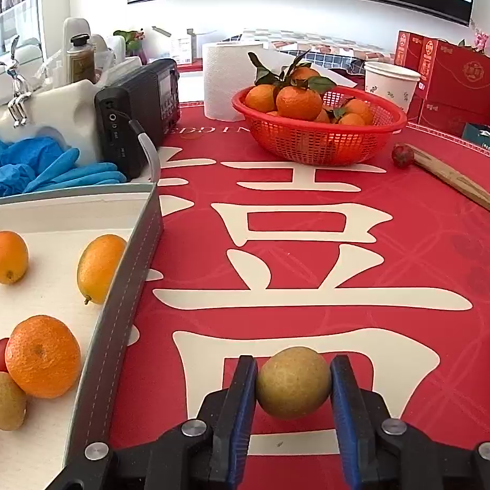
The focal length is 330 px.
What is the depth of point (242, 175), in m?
0.266
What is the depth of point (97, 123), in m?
0.215
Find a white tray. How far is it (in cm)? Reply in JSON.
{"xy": [34, 218], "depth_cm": 18.9}
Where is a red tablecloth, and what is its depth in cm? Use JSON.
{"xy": [406, 218], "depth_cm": 23.9}
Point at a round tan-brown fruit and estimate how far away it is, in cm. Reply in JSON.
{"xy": [292, 382], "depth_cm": 10.3}
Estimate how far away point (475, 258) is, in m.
0.214
